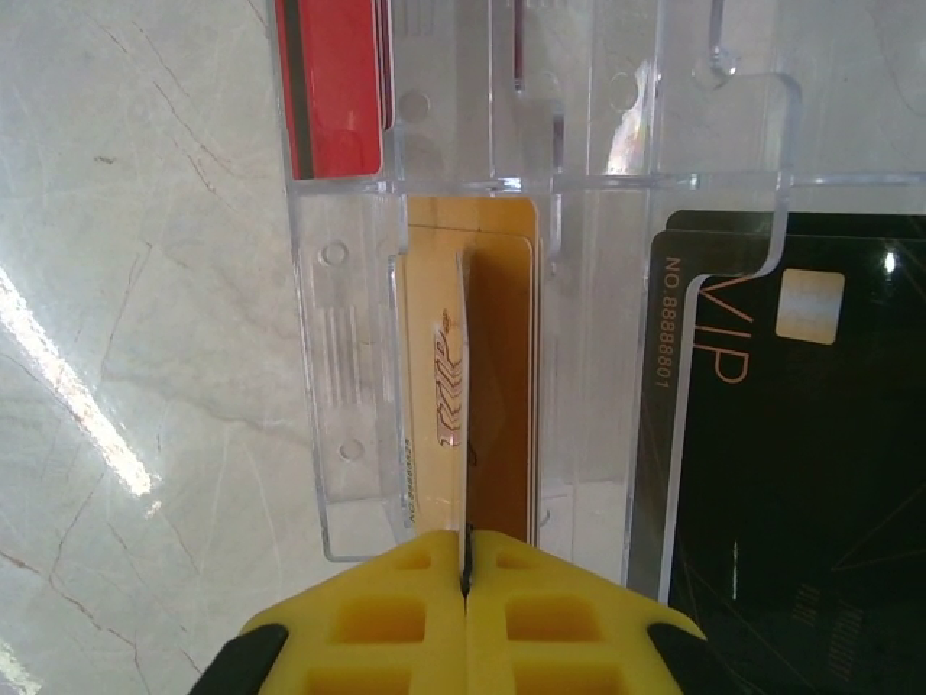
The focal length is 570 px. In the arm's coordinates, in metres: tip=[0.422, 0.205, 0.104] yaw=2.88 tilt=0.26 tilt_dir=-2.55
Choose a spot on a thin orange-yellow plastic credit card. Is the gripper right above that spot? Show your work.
Thin orange-yellow plastic credit card: at (499, 393)
Where the gripper would land: (447, 504)
Error right in the picture ≈ 0.010 m
Error up in the picture ≈ 0.023 m
Picture right, in the arm's axes = (cos(yaw), sin(yaw)) = (cos(2.88), sin(2.88)) = (-0.966, 0.259)
Picture up, in the arm's axes = (-sin(yaw), cos(yaw)) = (-0.259, -0.966)
Move = error right × picture right + error up × picture up = 0.010 × (-0.966, 0.259) + 0.023 × (-0.259, -0.966) = (-0.016, -0.020) m
Target = tip + move = (0.422, 0.205) + (-0.016, -0.020) = (0.406, 0.185) m
Length of the move = √((-0.016)² + (-0.020)²) = 0.026 m
Lined up (within 0.02 m)? 0.026 ≥ 0.02, so no
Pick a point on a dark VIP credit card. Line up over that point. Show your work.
Dark VIP credit card: at (810, 464)
Where the gripper would land: (447, 504)
Error right in the picture ≈ 0.053 m
Error up in the picture ≈ 0.017 m
Picture right, in the arm's axes = (cos(yaw), sin(yaw)) = (cos(2.88), sin(2.88)) = (-0.966, 0.259)
Picture up, in the arm's axes = (-sin(yaw), cos(yaw)) = (-0.259, -0.966)
Move = error right × picture right + error up × picture up = 0.053 × (-0.966, 0.259) + 0.017 × (-0.259, -0.966) = (-0.056, -0.003) m
Target = tip + move = (0.422, 0.205) + (-0.056, -0.003) = (0.366, 0.202) m
Length of the move = √((-0.056)² + (-0.003)²) = 0.056 m
Lined up before the move (within 0.02 m)? 0.056 ≥ 0.02, so no
